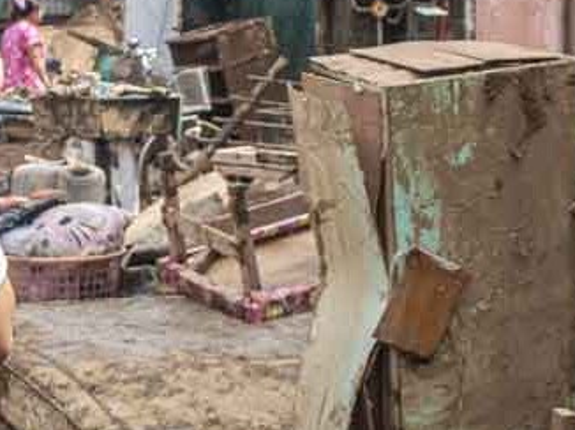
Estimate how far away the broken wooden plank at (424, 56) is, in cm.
357.2
